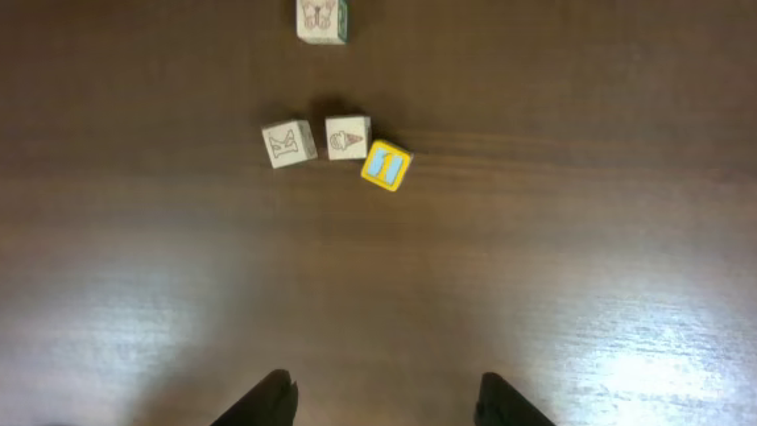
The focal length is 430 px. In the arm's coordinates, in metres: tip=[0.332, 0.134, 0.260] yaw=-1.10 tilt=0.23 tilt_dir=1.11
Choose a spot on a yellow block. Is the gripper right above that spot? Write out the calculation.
Yellow block: pixel (388, 162)
Going straight down, the gripper lands at: (429, 199)
Error right in the image ≈ -0.031 m
Error up in the image ≈ 0.032 m
Image right, in the arm's axes = (cos(yaw), sin(yaw)) = (cos(-1.10), sin(-1.10)) = (0.454, -0.891)
Image up, in the arm's axes = (-sin(yaw), cos(yaw)) = (0.891, 0.454)
Move = error right × image right + error up × image up = -0.031 × (0.454, -0.891) + 0.032 × (0.891, 0.454) = (0.014, 0.042) m
Goal = tip + move = (0.332, 0.134) + (0.014, 0.042) = (0.346, 0.176) m
Length of the move = √(0.014² + 0.042²) = 0.044 m
Lined up (within 0.02 m)? 0.044 ≥ 0.02, so no
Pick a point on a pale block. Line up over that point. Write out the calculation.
Pale block: pixel (288, 137)
Going straight down, the gripper lands at: (429, 199)
Error right in the image ≈ -0.108 m
Error up in the image ≈ 0.050 m
Image right, in the arm's axes = (cos(yaw), sin(yaw)) = (cos(-1.10), sin(-1.10)) = (0.454, -0.891)
Image up, in the arm's axes = (-sin(yaw), cos(yaw)) = (0.891, 0.454)
Move = error right × image right + error up × image up = -0.108 × (0.454, -0.891) + 0.050 × (0.891, 0.454) = (-0.004, 0.119) m
Goal = tip + move = (0.332, 0.134) + (-0.004, 0.119) = (0.328, 0.253) m
Length of the move = √((-0.004)² + 0.119²) = 0.119 m
Lined up before the move (within 0.02 m)? 0.119 ≥ 0.02, so no
